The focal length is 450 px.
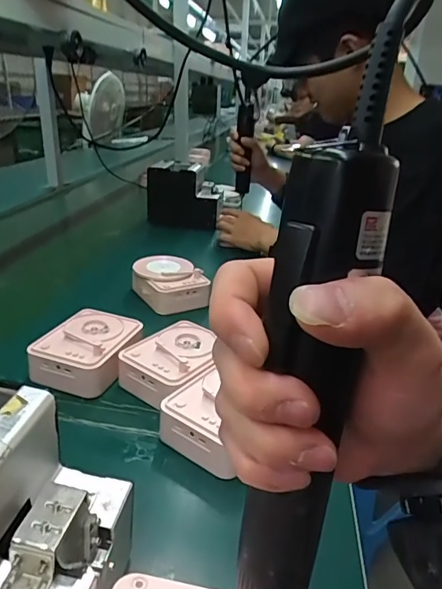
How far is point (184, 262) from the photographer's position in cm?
78.7

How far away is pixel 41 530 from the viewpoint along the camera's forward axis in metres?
0.256

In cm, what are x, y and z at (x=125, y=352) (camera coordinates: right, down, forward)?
(-11.2, 6.9, 53.8)

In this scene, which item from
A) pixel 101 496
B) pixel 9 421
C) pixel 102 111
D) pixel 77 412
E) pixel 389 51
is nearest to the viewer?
pixel 389 51

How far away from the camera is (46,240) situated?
40.57 inches

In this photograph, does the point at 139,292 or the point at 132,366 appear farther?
the point at 139,292

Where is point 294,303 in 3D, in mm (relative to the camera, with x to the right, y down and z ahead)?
(23, 3, 143)

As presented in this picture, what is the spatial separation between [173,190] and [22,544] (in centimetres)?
95.9

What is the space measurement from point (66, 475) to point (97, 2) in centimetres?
149.8

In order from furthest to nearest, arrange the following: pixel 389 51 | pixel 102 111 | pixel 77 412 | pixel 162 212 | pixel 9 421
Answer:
pixel 102 111 > pixel 162 212 > pixel 77 412 > pixel 9 421 > pixel 389 51

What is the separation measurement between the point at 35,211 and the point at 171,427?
4.234 ft

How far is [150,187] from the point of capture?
1120 millimetres

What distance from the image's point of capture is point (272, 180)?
1.075 meters

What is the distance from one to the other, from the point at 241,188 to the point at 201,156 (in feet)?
4.092

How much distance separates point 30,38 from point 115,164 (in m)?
1.127

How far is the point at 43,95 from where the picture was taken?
4.540 ft

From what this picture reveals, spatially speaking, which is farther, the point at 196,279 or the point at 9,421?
the point at 196,279

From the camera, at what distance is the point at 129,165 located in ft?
6.973

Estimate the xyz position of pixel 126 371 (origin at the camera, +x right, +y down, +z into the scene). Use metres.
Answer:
(-0.110, 0.090, 0.531)

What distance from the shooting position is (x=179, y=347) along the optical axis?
0.559m

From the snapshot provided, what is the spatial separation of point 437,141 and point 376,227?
891 mm

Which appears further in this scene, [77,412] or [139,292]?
[139,292]

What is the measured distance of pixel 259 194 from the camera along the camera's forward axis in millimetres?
1249
